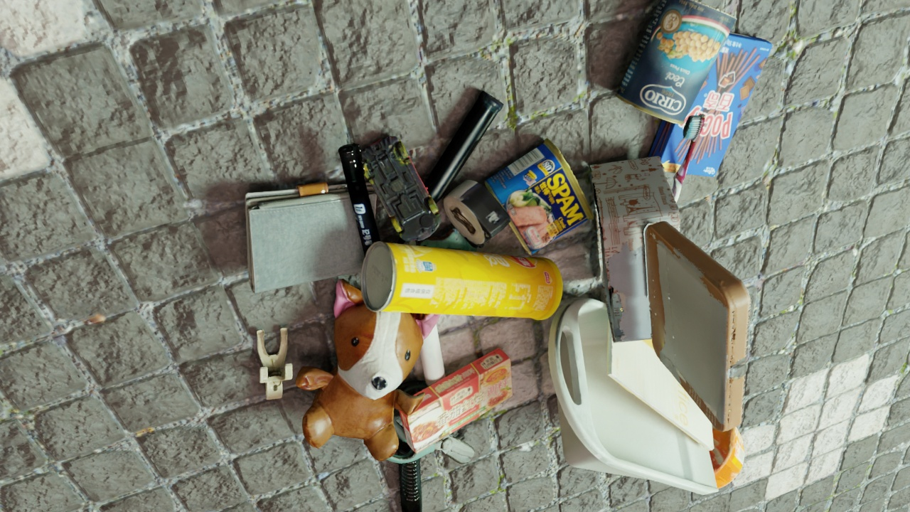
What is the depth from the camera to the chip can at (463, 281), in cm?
68.4
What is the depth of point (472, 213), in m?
0.663
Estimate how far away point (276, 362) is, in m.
0.717
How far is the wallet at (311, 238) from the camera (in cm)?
65.3
